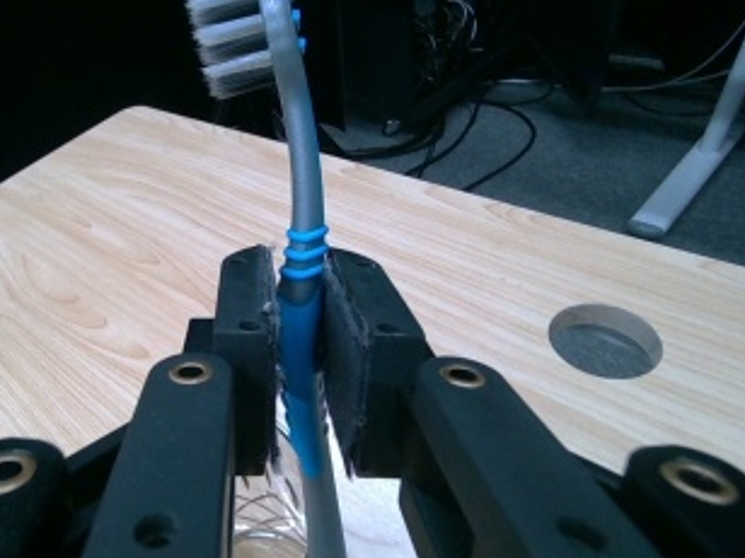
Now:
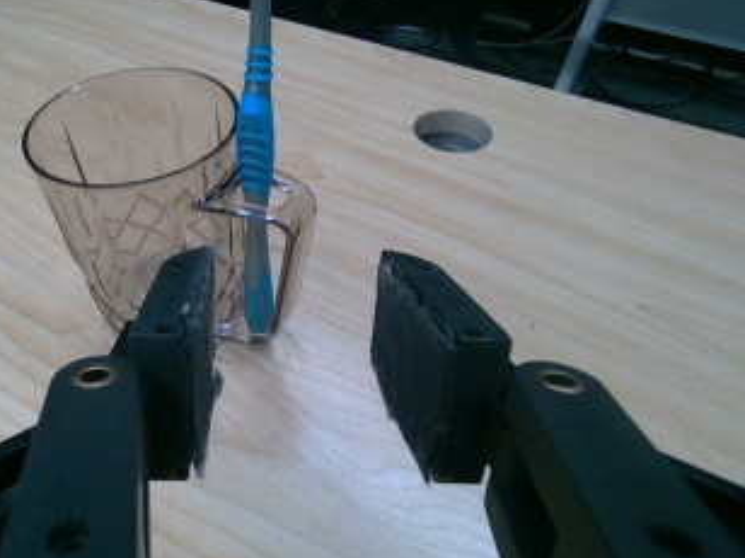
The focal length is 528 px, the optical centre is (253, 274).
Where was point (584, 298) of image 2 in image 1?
out of view
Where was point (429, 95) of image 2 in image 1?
[566, 279]
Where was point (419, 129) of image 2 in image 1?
[555, 329]
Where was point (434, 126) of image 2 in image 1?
[574, 320]
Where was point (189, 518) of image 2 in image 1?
out of view
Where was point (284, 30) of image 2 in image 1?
[378, 183]
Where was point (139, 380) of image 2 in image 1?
on the gripper
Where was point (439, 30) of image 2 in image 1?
[551, 80]
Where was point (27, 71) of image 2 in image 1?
[111, 250]
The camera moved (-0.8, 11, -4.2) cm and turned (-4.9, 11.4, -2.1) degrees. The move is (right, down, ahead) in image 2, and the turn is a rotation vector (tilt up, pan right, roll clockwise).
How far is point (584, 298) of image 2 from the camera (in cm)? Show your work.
Match in image 1: out of view, so can't triangulate
Depth ~ 24.8 cm
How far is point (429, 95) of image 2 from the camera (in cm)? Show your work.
Match in image 1: (566, 279)
Lens distortion: small
With the camera's turn undone = (566, 279) rotated by (4.9, -11.4, 2.1) degrees = (438, 244)
Parallax in y = 244 - 95 = 149 px
Pixels from centre = 244 - 274 = -30 px
Depth = (focal length * move down - pixels from centre * move ahead) / parallax = (528 * 11 - (-30) * (-4.2)) / 149 = (5808 - 126) / 149 = 5682 / 149 = 38.1 cm
